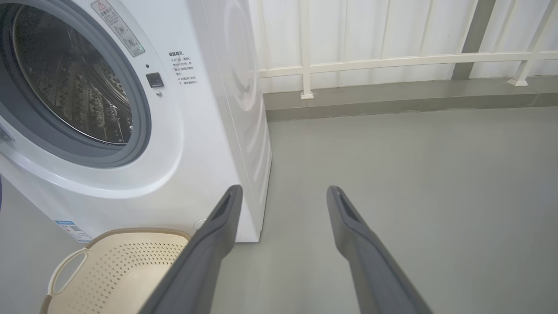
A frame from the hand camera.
Operator: Which is further into the scene, pixel (x=95, y=28) or pixel (x=359, y=45)? Format: JSON
Robot: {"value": "pixel (x=359, y=45)"}
Operator: Of the two, pixel (x=207, y=100) and pixel (x=76, y=112), which one is farther back? Format: JSON
Robot: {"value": "pixel (x=76, y=112)"}
Operator: If you stretched a string from pixel (x=148, y=214) straight to pixel (x=207, y=100), how long would it be (centimetres)? Format: JSON
Robot: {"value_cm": 34.7}
Operator: Tell me the distance between the camera and pixel (x=148, y=214). (Unit: centimetres) Format: JSON
Robot: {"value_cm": 50.3}
Operator: Let me know the depth of pixel (x=43, y=102). (Unit: centimetres) Format: JSON
Robot: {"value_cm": 44.3}
